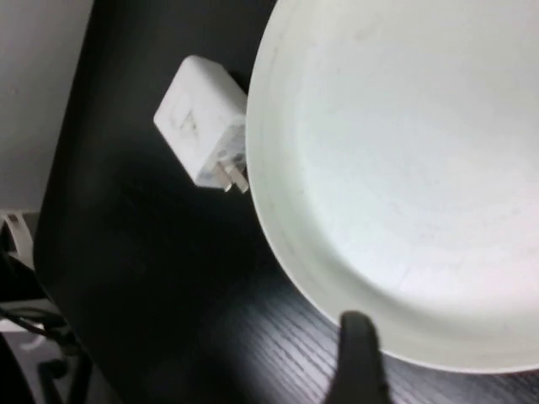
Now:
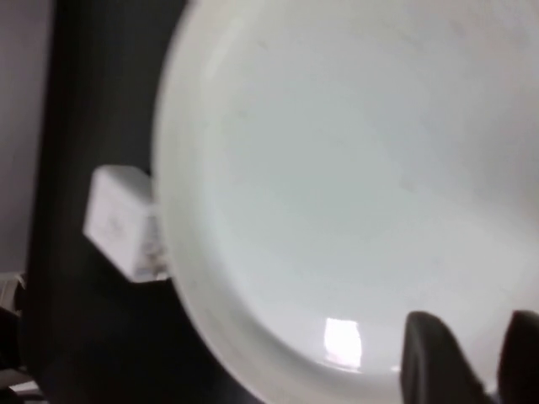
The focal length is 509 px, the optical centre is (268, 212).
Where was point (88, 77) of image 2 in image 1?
out of view
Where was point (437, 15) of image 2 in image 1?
out of view
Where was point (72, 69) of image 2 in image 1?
out of view
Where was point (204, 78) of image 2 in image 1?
out of view
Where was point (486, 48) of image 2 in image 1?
out of view
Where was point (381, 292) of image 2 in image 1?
[450, 194]
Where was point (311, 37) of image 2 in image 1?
out of view
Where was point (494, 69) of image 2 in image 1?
out of view
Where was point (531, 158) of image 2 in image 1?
out of view
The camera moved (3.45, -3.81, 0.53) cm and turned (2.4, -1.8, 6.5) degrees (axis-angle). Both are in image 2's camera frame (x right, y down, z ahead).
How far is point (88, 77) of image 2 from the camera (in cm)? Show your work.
Match in image 1: out of view, so can't triangulate
Estimated depth: about 35.0 cm
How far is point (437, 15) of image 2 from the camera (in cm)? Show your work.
Match in image 1: out of view, so can't triangulate
Estimated depth: about 17.5 cm
